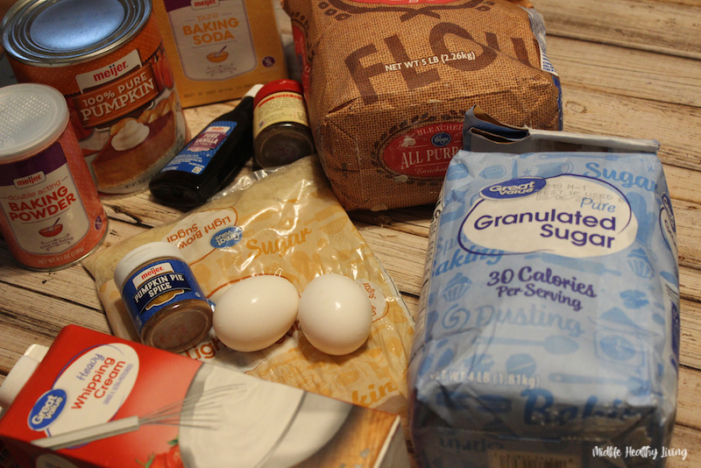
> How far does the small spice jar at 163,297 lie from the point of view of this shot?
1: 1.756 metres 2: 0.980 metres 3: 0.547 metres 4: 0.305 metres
3
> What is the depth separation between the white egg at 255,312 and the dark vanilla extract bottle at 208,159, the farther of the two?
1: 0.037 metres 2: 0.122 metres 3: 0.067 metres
2
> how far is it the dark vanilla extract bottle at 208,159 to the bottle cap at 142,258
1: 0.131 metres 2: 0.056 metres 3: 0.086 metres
1
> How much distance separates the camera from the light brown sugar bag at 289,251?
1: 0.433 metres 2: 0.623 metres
2
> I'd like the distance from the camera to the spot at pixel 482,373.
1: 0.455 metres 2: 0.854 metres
1
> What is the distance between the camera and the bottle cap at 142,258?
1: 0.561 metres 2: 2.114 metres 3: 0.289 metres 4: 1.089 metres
1
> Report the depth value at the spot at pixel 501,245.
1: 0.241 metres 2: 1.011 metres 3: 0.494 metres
3
